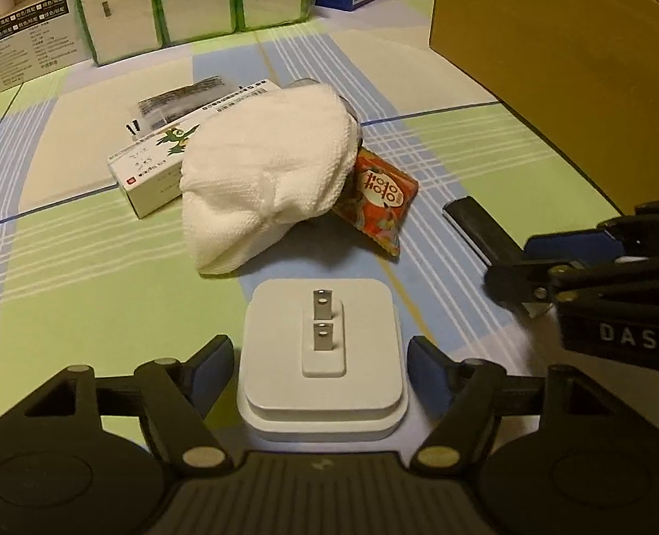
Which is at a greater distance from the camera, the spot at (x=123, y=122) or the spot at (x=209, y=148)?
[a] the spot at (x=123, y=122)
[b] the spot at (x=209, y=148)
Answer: [a] the spot at (x=123, y=122)
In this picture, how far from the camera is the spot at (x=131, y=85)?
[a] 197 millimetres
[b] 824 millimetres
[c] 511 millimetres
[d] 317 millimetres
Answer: [d] 317 millimetres
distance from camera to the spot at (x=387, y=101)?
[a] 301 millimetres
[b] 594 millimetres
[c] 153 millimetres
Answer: [a] 301 millimetres
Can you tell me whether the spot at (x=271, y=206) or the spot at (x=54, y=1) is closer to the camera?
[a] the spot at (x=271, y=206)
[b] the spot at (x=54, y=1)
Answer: [a] the spot at (x=271, y=206)
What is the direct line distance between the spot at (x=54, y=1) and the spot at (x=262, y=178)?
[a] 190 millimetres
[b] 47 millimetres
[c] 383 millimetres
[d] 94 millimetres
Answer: [c] 383 millimetres
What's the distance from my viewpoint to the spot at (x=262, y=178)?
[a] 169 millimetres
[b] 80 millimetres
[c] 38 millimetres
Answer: [a] 169 millimetres
